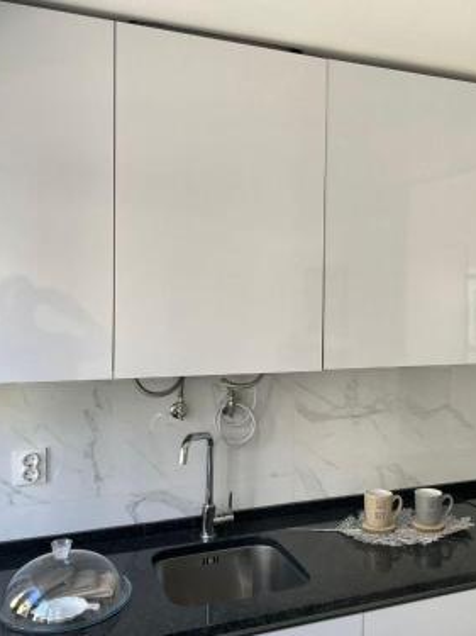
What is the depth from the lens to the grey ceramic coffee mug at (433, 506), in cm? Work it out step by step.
Edge pixels: (433, 487), (433, 530)
Physical size parallel to the image plane ≈ 12.8 cm
Apparent size = 530 − 487 = 43 px
Focal length ≈ 650 px
Distance from the camera = focal length × physical size ÷ apparent size = 650 × 12.8 ÷ 43 = 193.5 cm
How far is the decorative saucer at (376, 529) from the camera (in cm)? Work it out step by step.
Edge pixels: (361, 526), (395, 528)
Physical size parallel to the image plane ≈ 10.1 cm
Apparent size = √((395 − 361)² + (528 − 526)²) = 34 px
Distance from the camera = focal length × physical size ÷ apparent size = 650 × 10.1 ÷ 34 = 193.1 cm
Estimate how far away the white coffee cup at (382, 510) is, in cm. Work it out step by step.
Edge pixels: (382, 488), (382, 532)
Physical size parallel to the image plane ≈ 13.0 cm
Apparent size = 532 − 488 = 44 px
Distance from the camera = focal length × physical size ÷ apparent size = 650 × 13.0 ÷ 44 = 192.0 cm
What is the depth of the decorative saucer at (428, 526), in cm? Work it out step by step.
Edge pixels: (410, 525), (445, 525)
Physical size parallel to the image plane ≈ 10.5 cm
Apparent size = 445 − 410 = 35 px
Distance from the camera = focal length × physical size ÷ apparent size = 650 × 10.5 ÷ 35 = 195.0 cm
